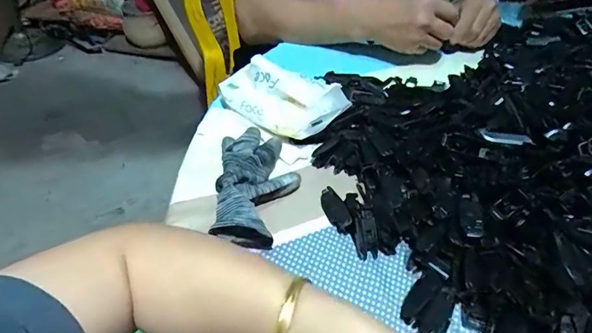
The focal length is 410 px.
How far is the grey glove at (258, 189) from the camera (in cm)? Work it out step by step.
Endpoints: (258, 129), (239, 245)
Actual size ≈ 11.5 cm
Size in pixels = √((258 − 239)² + (245 − 129)²) = 118 px
Depth = focal length × actual size / size in pixels = 410 × 11.5 / 118 = 40.0 cm
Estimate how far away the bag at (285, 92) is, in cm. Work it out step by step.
Endpoints: (225, 79), (334, 119)
Actual size ≈ 13.7 cm
Size in pixels = √((334 − 225)² + (119 − 79)²) = 116 px
Depth = focal length × actual size / size in pixels = 410 × 13.7 / 116 = 48.4 cm
